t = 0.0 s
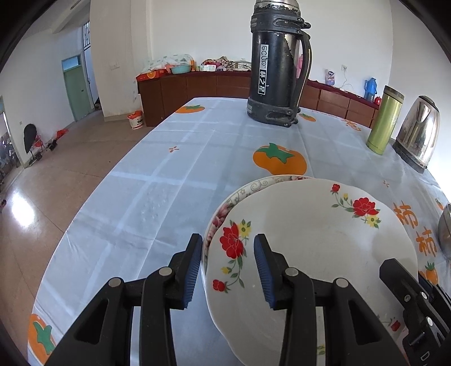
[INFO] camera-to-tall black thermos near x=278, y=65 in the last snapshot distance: 0.27 meters
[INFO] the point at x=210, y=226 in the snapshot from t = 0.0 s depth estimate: 0.13 meters
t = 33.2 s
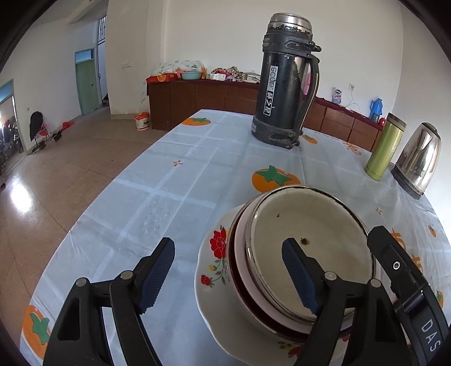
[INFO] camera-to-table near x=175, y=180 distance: 0.27 meters
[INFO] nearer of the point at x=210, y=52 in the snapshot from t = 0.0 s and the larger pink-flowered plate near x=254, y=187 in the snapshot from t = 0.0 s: The larger pink-flowered plate near x=254, y=187 in the snapshot from t = 0.0 s
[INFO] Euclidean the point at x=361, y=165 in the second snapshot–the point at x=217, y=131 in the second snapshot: 0.43 meters
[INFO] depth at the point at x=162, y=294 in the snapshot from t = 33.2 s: 0.14 meters
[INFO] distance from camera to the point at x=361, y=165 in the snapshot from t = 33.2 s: 0.39 meters
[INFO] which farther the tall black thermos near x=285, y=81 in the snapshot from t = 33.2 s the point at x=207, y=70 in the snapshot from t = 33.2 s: The point at x=207, y=70 in the snapshot from t = 33.2 s
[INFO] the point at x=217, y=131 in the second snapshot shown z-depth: 0.43 meters
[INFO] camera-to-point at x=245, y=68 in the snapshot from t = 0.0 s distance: 1.72 meters
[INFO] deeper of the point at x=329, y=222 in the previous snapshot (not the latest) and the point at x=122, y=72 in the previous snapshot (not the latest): The point at x=122, y=72 in the previous snapshot (not the latest)
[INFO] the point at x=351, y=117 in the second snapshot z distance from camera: 1.53 meters
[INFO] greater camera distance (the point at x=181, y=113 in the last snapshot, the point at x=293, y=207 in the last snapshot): The point at x=181, y=113 in the last snapshot
